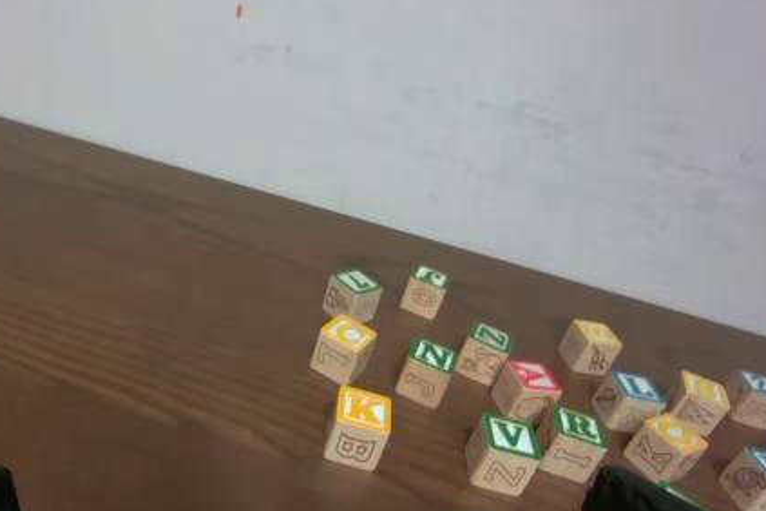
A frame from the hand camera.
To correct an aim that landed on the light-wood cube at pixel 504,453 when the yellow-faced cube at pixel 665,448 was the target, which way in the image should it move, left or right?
right
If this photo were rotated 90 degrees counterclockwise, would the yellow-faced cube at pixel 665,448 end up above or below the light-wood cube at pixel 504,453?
above
